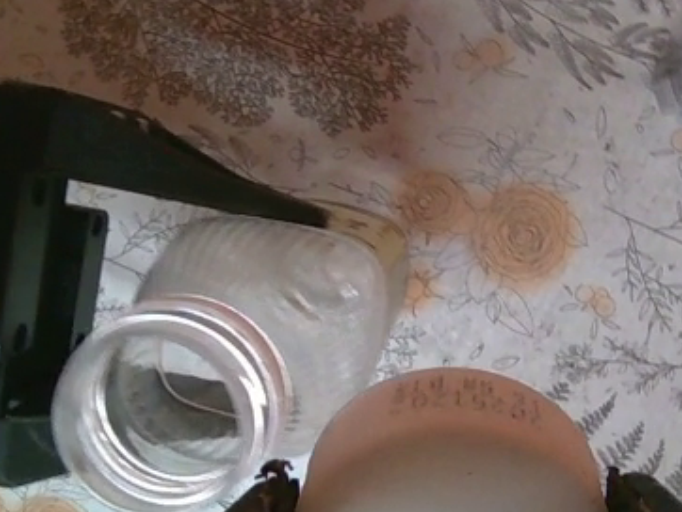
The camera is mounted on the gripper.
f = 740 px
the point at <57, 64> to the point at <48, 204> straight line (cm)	15.3
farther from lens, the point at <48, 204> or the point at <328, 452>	point at <48, 204>
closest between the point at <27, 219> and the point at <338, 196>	point at <27, 219>
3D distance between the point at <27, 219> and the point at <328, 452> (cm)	13.7
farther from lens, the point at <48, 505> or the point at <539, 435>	point at <48, 505>
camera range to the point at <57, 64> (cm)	33.8
